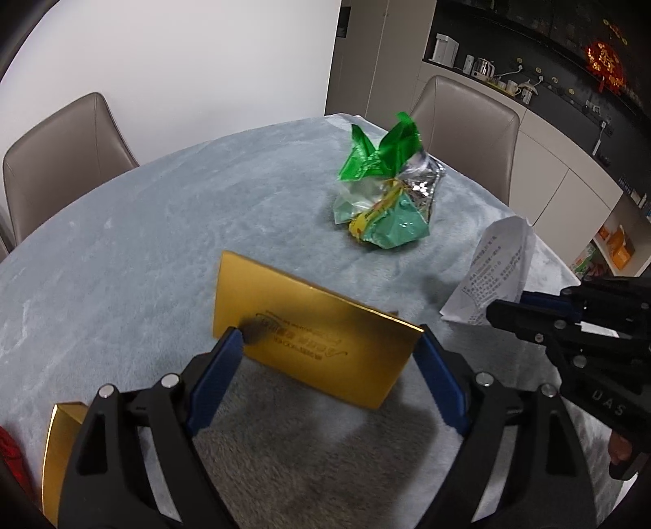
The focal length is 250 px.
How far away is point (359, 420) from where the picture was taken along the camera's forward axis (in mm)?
124

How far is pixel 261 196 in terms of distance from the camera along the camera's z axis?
238mm

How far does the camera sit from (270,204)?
0.23 meters

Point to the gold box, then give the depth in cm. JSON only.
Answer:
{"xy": [313, 330], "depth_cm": 12.0}

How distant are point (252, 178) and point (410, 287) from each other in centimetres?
19.9

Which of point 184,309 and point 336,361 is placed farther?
point 184,309

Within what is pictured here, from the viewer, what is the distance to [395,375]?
11.4cm

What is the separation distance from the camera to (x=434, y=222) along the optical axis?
244mm

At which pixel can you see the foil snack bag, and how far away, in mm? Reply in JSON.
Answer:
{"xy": [387, 204], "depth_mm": 168}

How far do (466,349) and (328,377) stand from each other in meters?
0.11

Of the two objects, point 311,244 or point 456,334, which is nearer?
point 456,334

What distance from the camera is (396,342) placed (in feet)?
0.36

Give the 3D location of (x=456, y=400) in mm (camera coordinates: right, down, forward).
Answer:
(45, 46, 68)

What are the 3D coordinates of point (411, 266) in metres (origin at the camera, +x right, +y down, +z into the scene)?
(0.072, 0.001, 0.202)

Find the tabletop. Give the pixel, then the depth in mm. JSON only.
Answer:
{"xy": [122, 228], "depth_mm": 192}

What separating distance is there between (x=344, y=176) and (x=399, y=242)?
6.7 cm

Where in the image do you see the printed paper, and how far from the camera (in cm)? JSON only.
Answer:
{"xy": [496, 269], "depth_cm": 12.5}

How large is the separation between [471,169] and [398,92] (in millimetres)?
1429

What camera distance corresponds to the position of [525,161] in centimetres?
118.3

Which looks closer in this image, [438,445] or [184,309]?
[438,445]

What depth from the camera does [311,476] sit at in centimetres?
10.0
